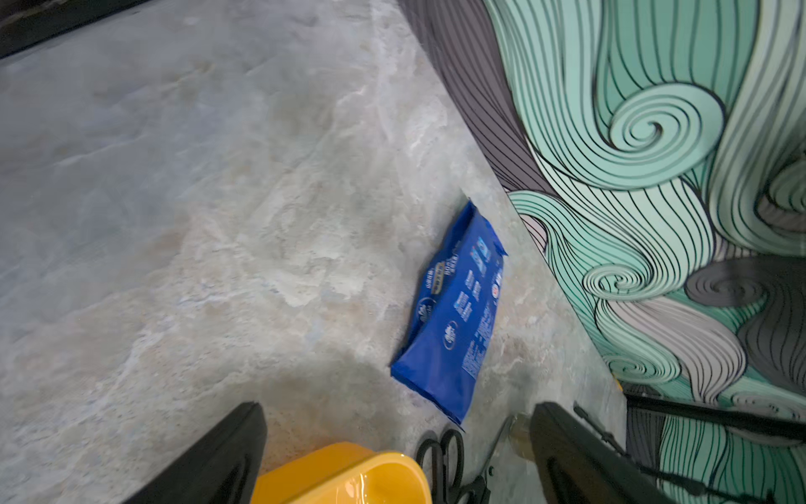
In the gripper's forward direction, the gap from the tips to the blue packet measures 180 mm.
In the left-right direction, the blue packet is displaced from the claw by 65 mm right.
